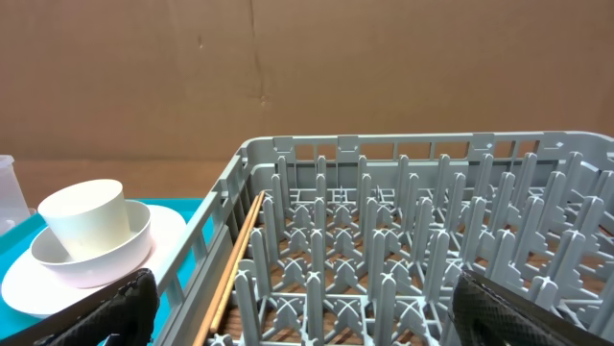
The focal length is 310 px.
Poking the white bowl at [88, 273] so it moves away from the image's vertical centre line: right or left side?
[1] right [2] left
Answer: [1] right
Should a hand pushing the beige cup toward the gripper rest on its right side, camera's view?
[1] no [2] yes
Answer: [1] no
